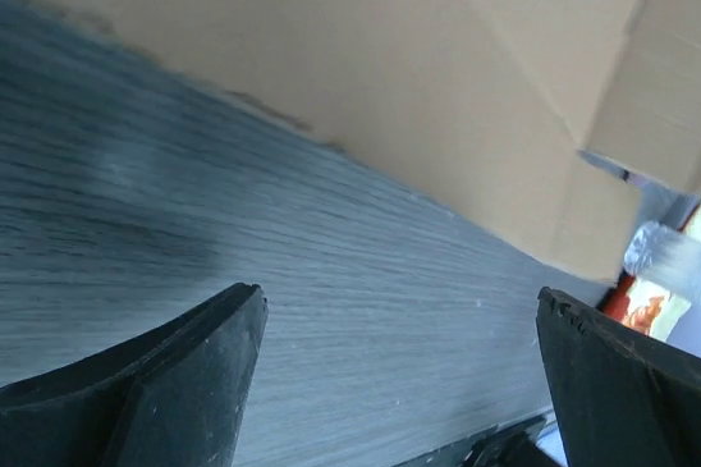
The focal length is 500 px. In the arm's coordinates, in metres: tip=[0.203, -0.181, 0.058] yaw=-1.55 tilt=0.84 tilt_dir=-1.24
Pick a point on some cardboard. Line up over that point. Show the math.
Cardboard: pixel (453, 55)
Going straight down, the gripper lands at: (300, 234)
Offset right in the picture ≈ 0.065 m
Offset up in the picture ≈ 0.050 m
Picture right, in the arm's axes = (cos(yaw), sin(yaw)) = (cos(-1.55), sin(-1.55)) = (0.021, -1.000)
Picture up, in the arm's axes = (-sin(yaw), cos(yaw)) = (1.000, 0.021)
Move = offset right · picture right + offset up · picture up = 0.065 · (0.021, -1.000) + 0.050 · (1.000, 0.021) = (0.051, -0.064) m
Goal = tip + move = (0.203, -0.181) + (0.051, -0.064) = (0.254, -0.245) m
Distance to move = √(0.051² + (-0.064)²) = 0.082 m
Lined up to begin with (within 0.02 m)? 0.082 ≥ 0.02, so no
